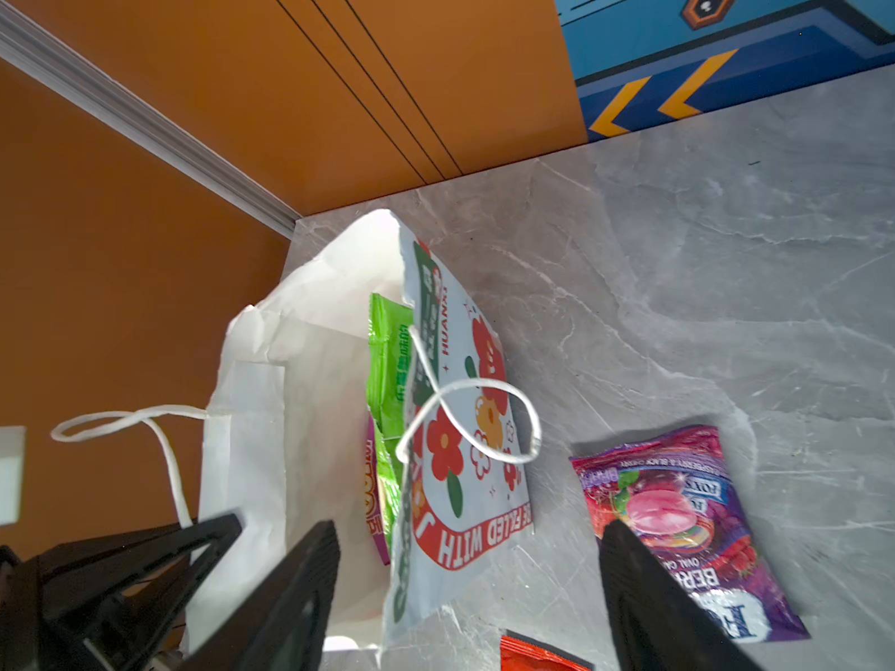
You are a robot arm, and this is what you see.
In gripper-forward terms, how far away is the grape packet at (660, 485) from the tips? Around 16.8 centimeters
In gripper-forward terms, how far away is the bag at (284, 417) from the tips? Around 15.9 centimeters
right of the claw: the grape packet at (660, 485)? Yes
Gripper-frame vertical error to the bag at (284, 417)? 9.5 centimeters down
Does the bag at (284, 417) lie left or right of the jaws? Left
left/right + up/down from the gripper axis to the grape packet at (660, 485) 17.0 centimeters right, 17.5 centimeters down
